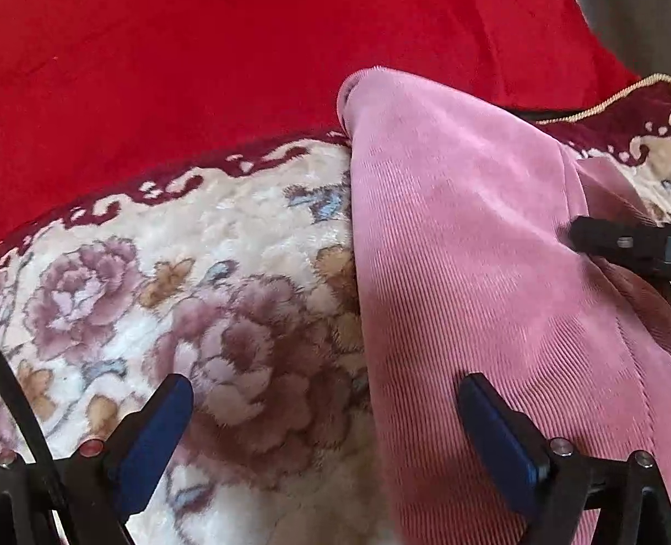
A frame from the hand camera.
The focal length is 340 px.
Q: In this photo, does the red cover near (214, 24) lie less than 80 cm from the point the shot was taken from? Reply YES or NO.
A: YES
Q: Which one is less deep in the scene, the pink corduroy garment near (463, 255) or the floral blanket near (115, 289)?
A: the pink corduroy garment
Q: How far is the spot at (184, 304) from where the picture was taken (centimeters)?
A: 22 cm
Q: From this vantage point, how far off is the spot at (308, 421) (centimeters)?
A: 16 cm
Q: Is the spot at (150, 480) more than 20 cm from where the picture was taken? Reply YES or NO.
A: NO
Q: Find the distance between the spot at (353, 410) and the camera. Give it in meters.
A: 0.16 m
